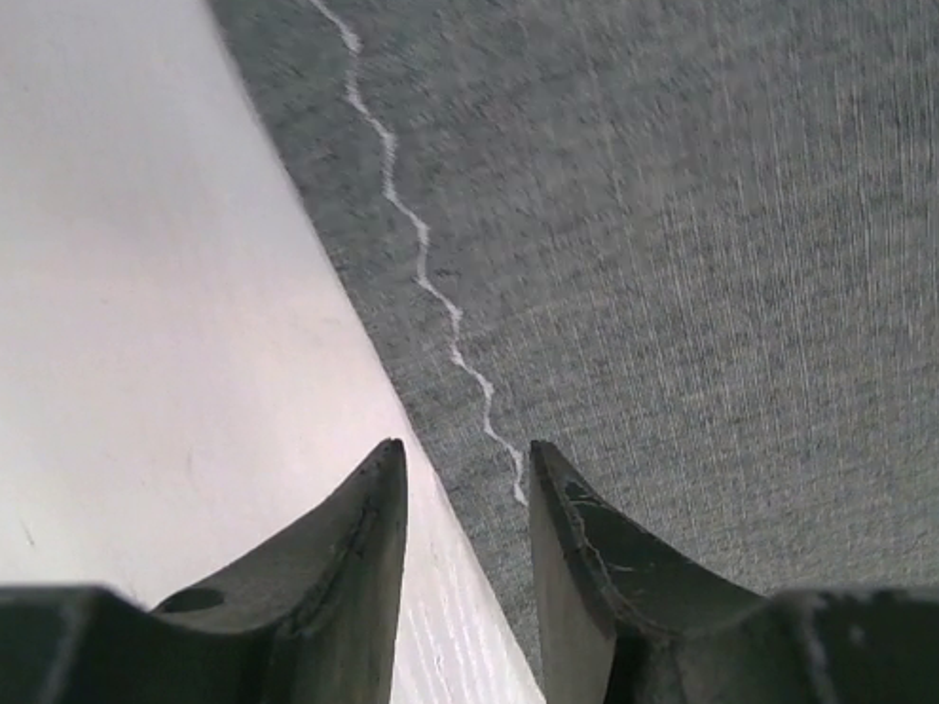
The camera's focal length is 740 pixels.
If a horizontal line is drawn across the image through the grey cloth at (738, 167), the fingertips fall below it.
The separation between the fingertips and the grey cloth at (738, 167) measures 88 millimeters.
